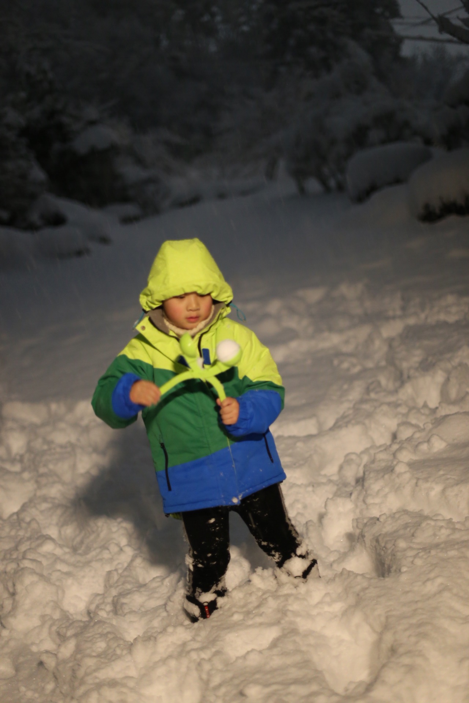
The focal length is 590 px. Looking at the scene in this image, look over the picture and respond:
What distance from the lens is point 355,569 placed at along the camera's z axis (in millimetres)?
2209

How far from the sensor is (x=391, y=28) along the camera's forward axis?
19922mm

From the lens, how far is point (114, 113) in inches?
905

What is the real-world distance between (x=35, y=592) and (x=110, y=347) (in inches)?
117

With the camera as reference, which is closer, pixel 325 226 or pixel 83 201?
pixel 325 226

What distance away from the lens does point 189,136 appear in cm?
2392

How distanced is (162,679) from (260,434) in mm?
793

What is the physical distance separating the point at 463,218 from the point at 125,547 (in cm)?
614

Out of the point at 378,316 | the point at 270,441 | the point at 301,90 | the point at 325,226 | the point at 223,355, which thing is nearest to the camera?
the point at 223,355

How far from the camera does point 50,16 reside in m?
21.7

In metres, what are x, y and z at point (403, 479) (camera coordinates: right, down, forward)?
(0.69, 0.53, 2.43)

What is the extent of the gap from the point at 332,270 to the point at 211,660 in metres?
5.16

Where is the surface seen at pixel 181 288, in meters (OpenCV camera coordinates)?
(-0.16, -0.19, 1.83)

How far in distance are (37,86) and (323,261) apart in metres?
12.5

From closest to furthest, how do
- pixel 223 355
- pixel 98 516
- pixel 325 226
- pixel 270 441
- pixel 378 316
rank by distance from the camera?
pixel 223 355 → pixel 270 441 → pixel 98 516 → pixel 378 316 → pixel 325 226

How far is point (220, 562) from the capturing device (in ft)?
6.55

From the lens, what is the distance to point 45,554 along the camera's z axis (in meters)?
2.59

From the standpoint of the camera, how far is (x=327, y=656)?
5.83 ft

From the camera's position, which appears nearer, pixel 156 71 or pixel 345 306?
pixel 345 306

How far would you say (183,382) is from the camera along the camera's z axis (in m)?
1.92

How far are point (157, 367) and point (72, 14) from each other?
981 inches

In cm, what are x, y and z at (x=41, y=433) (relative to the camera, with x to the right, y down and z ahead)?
(-119, 50, 365)
